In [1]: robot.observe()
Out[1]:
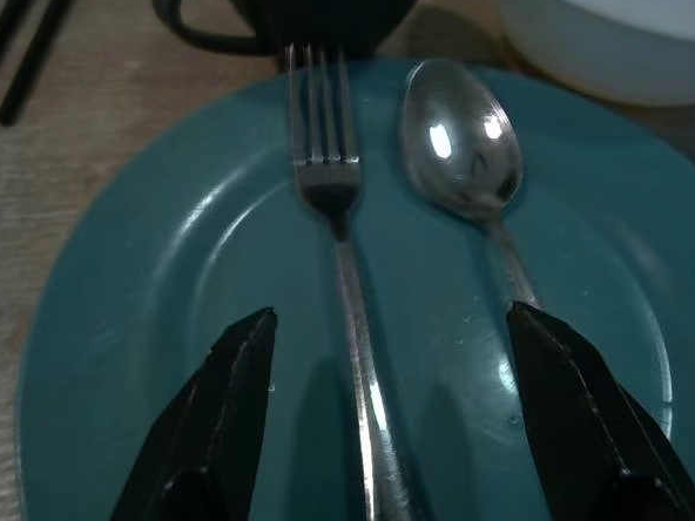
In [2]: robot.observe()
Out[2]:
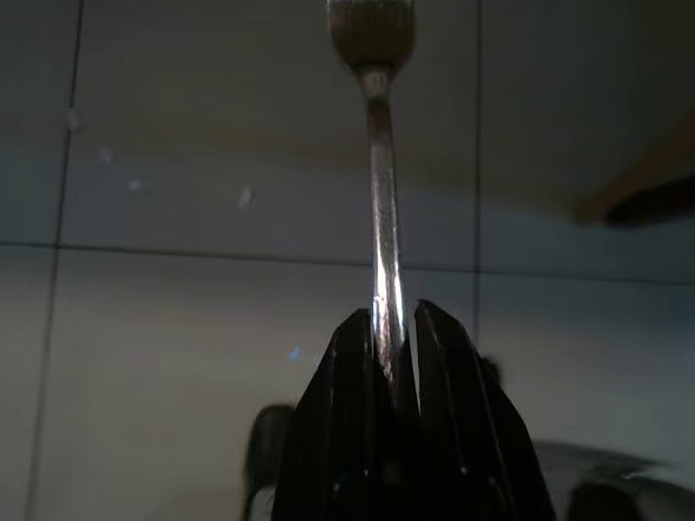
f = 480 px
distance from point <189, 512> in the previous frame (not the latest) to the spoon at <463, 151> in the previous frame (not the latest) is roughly 12.9 centimeters
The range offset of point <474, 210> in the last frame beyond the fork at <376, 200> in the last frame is 62.2 centimeters.
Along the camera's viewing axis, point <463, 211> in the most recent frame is 72.6 centimeters out.
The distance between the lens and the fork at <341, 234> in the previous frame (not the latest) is 15.2 centimeters.
